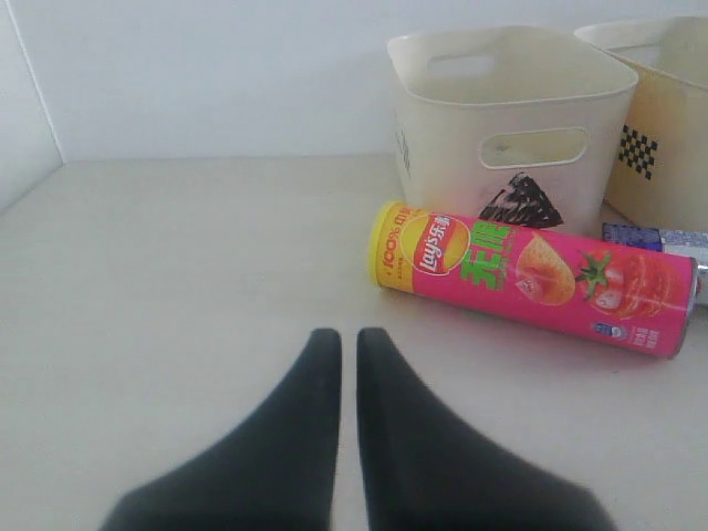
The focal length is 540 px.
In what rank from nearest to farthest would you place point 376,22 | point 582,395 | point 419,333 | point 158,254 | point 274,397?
point 274,397
point 582,395
point 419,333
point 158,254
point 376,22

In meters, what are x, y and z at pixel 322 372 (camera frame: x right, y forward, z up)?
(-0.005, 0.093, -0.022)

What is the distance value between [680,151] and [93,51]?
62.8cm

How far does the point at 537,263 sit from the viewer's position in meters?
0.369

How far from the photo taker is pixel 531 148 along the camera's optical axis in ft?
1.770

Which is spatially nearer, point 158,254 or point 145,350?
point 145,350

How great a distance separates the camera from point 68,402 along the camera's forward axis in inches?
14.66

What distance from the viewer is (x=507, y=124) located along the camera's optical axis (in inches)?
15.50

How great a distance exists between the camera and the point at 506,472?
62 millimetres

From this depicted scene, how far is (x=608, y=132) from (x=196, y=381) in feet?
1.165

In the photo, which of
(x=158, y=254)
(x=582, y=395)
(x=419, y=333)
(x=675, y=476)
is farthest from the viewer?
(x=158, y=254)

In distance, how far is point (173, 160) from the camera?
72.6 cm

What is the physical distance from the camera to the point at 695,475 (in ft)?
0.982

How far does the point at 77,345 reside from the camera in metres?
0.422

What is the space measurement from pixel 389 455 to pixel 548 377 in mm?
329

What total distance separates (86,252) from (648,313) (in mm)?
488

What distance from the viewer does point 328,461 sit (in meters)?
0.067

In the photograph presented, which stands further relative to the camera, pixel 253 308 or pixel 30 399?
pixel 253 308

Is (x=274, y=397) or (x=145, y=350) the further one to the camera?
(x=145, y=350)

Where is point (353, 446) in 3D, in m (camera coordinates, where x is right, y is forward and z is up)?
(0.001, 0.328, -0.123)

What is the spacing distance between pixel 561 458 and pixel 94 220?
1.668 feet

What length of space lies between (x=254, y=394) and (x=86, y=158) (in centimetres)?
51.8

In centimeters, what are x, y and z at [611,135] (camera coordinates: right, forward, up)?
(19.9, 42.3, 8.1)
